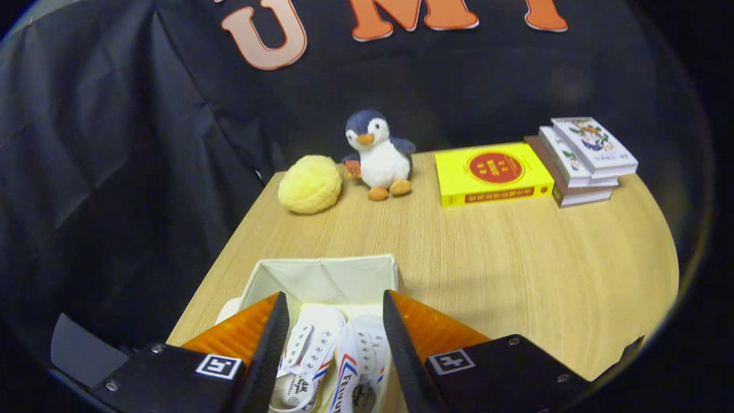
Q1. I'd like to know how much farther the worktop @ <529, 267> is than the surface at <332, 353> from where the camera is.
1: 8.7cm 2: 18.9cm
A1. 1

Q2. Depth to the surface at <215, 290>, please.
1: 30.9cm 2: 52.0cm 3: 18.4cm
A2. 2

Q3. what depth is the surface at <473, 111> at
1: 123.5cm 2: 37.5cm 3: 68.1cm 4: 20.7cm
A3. 3

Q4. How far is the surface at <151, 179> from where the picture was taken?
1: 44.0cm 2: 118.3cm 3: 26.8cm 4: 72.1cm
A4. 4

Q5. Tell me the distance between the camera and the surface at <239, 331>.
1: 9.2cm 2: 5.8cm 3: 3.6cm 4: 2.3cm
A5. 1

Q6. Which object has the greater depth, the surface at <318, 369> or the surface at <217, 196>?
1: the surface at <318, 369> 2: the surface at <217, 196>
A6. 2

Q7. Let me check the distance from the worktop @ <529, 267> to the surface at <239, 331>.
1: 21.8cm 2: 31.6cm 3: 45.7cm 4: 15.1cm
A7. 3

